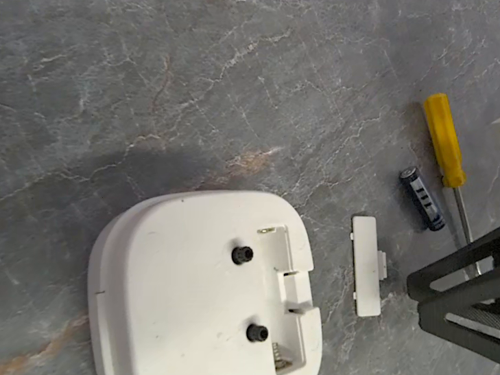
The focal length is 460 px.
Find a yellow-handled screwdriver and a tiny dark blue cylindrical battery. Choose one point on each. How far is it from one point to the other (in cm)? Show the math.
Yellow-handled screwdriver: at (437, 103), depth ~ 34.1 cm
Tiny dark blue cylindrical battery: at (409, 177), depth ~ 31.9 cm
Difference in the image plane ~ 5.9 cm
Depth difference = 34.1 - 31.9 = 2.2 cm
Straight-line distance = sqrt(difference in the image plane**2 + depth difference**2) = sqrt(5.9**2 + 2.2**2) = 6.3 cm
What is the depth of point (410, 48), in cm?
35.6
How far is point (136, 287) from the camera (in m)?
0.15
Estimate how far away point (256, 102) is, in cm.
24.9
